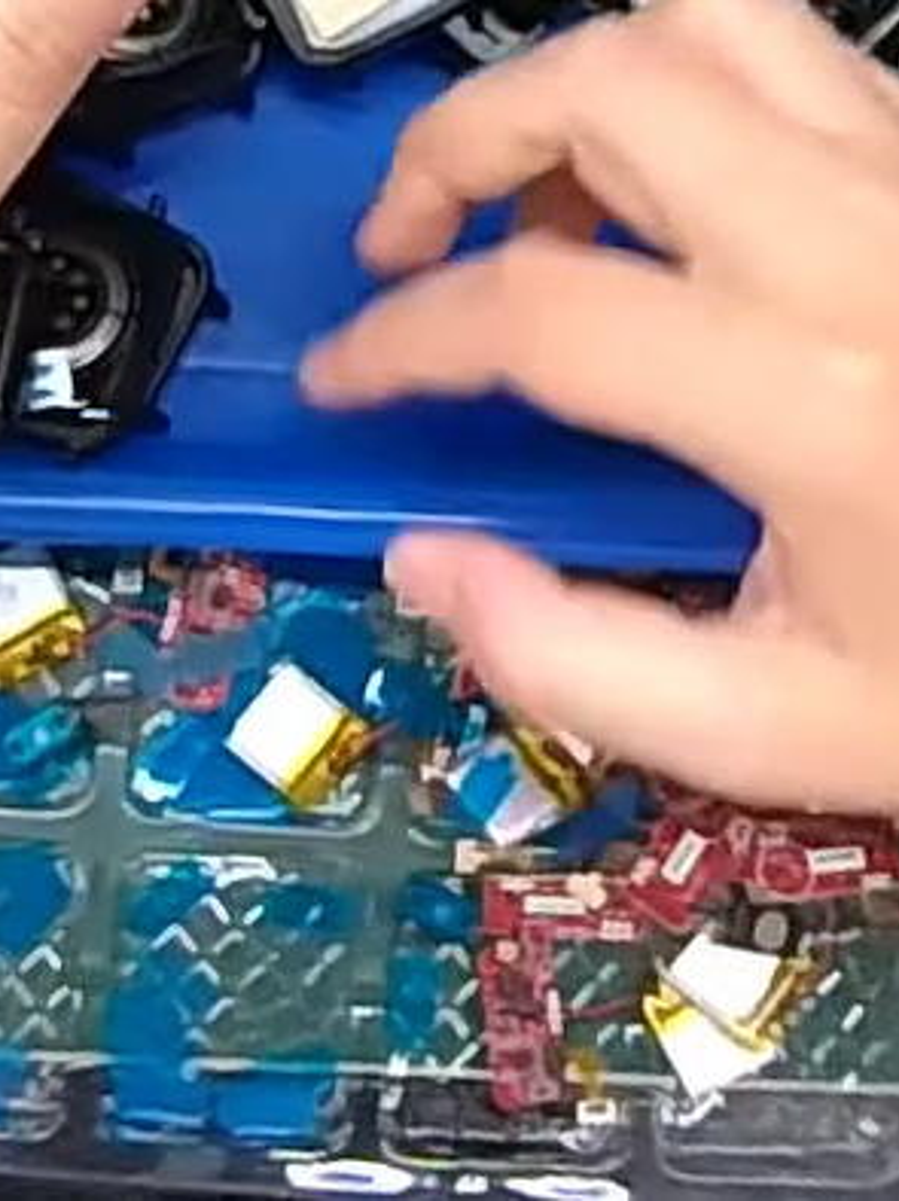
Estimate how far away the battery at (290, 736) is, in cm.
33.6
